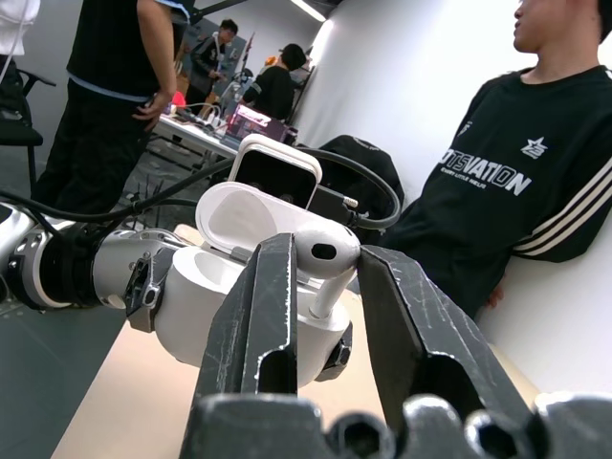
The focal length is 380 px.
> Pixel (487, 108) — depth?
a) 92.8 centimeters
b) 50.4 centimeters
a)
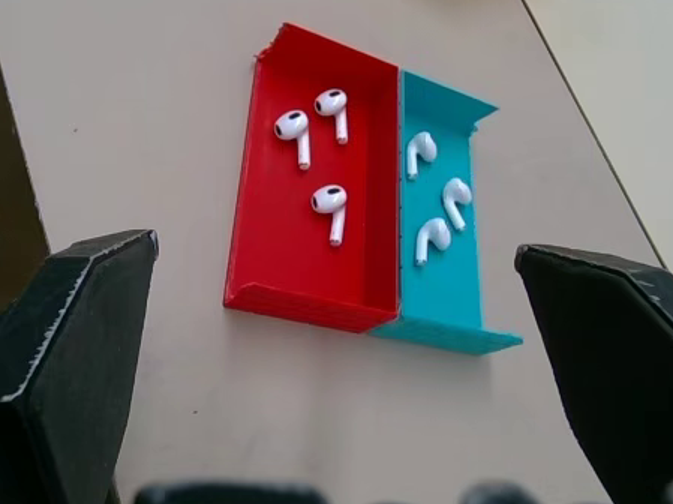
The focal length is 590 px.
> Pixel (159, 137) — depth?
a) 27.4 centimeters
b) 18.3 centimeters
a)
